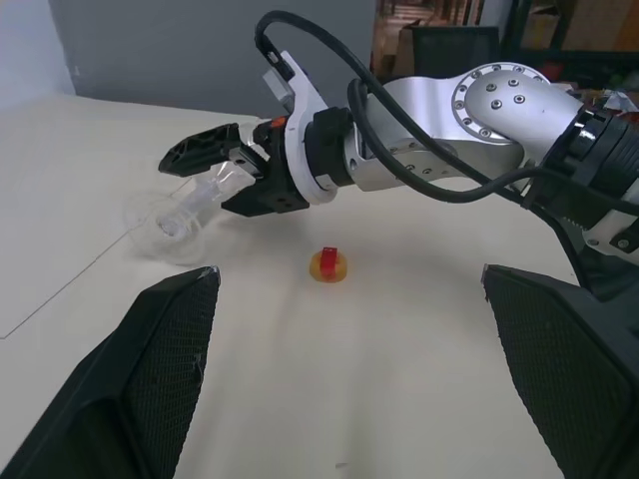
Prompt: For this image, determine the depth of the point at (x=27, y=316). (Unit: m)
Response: around 0.281 m

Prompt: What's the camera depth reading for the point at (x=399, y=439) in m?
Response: around 0.220 m

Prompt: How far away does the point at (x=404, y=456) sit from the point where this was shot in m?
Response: around 0.213 m

